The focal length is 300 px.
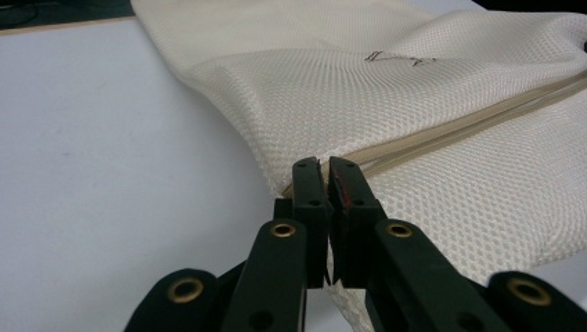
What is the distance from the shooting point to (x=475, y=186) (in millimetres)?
187

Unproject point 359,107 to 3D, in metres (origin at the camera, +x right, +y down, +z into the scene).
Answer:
(0.043, -0.038, 0.195)

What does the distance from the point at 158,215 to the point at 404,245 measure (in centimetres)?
19.2

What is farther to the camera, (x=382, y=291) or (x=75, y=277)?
(x=75, y=277)

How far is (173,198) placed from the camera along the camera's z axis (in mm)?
224

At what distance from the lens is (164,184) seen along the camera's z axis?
229 millimetres

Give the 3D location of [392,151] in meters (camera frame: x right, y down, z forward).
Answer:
(0.060, -0.009, 0.182)

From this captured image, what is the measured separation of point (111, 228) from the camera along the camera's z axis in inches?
8.02

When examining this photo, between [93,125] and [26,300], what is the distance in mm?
137

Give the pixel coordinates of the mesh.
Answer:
(431, 172)

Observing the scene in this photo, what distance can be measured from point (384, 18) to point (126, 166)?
1.323ft

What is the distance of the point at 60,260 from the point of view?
0.613 ft

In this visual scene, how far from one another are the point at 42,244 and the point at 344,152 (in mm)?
199

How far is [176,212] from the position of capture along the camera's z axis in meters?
0.22

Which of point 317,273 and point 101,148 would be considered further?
point 101,148

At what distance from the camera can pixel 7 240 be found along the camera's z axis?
0.619ft

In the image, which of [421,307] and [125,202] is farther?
[125,202]

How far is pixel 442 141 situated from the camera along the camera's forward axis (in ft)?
0.67
